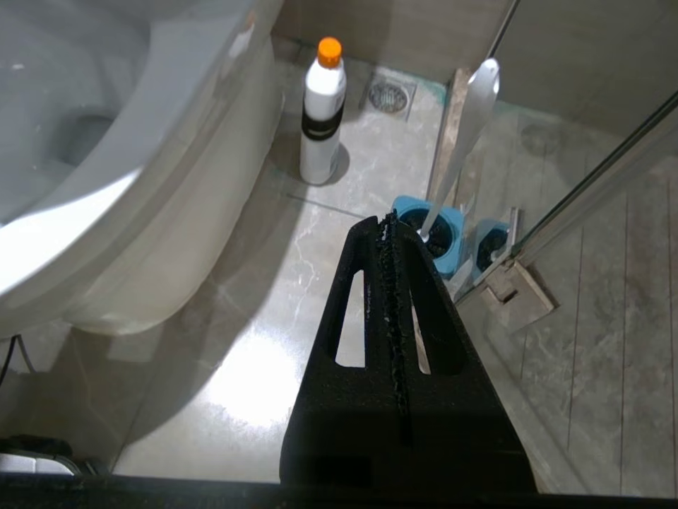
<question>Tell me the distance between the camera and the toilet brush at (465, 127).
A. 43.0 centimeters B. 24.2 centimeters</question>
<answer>A</answer>
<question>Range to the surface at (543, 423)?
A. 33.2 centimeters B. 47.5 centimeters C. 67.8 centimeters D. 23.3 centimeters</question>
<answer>C</answer>
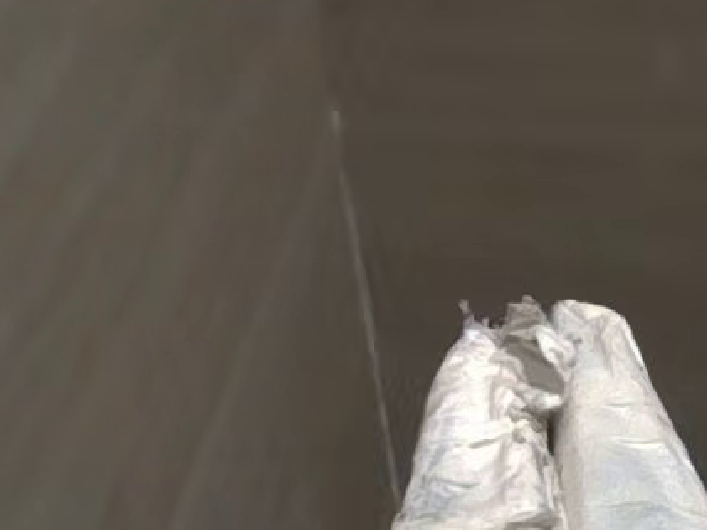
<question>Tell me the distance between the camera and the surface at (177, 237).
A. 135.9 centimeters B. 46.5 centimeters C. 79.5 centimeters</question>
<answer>B</answer>
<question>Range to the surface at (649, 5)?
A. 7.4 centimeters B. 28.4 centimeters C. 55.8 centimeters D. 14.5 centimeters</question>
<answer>C</answer>
